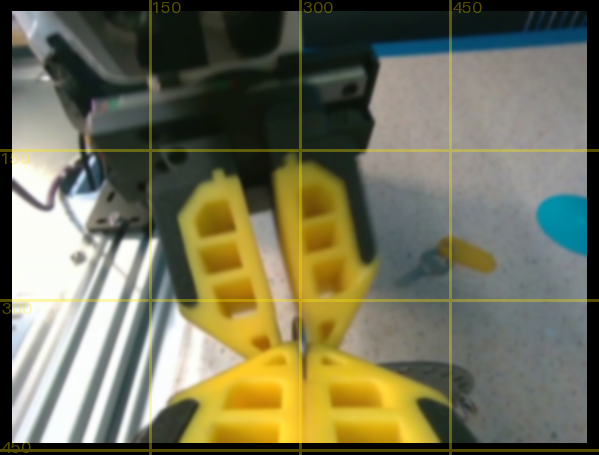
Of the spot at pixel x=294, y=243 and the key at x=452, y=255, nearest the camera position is the spot at pixel x=294, y=243.
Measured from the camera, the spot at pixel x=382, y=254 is 12.4 inches away.
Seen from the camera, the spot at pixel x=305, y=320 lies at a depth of 4.0 inches.
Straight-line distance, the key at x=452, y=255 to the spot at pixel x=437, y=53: 16.3 inches.
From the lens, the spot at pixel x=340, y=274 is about 4.4 inches away.
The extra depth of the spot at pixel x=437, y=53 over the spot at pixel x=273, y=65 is 17.6 inches.
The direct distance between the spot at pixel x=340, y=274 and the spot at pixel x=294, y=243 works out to 0.7 inches.
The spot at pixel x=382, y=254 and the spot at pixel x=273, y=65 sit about 8.9 inches from each other.
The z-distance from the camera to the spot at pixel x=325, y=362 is 3.2 inches.
